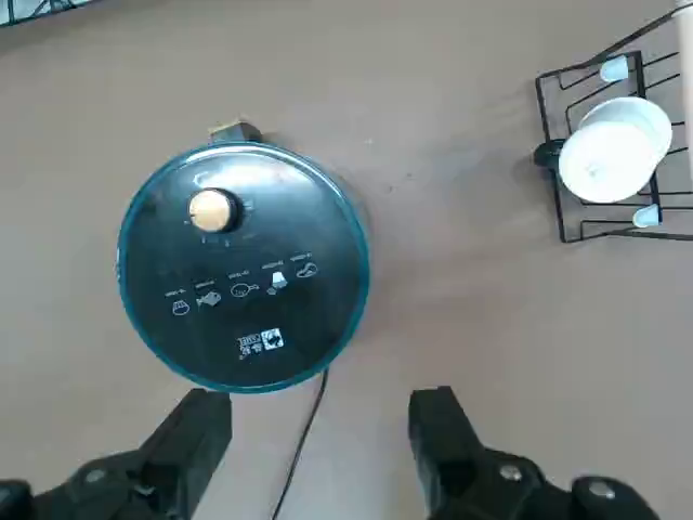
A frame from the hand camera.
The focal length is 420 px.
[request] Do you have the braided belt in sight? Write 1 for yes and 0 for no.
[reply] 0
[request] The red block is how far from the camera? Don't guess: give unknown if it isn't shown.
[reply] unknown
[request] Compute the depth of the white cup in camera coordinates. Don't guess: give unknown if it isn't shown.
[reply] 41.9 cm
